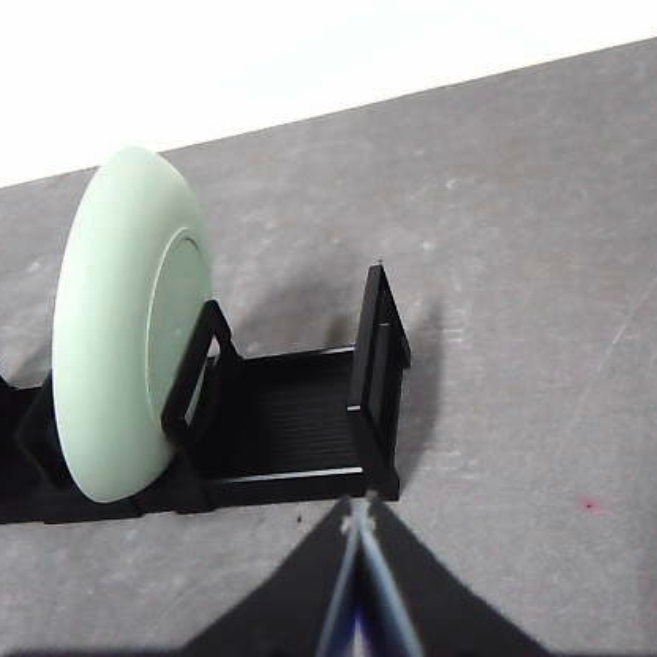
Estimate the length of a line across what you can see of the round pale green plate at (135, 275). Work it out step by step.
True span ≈ 18.0 cm
Opposite edges: (89, 496), (162, 158)
Span in the image = √((162 - 89)² + (496 - 158)²) = 346 px
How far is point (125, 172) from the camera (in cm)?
34.2
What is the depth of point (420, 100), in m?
0.738
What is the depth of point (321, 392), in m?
0.469
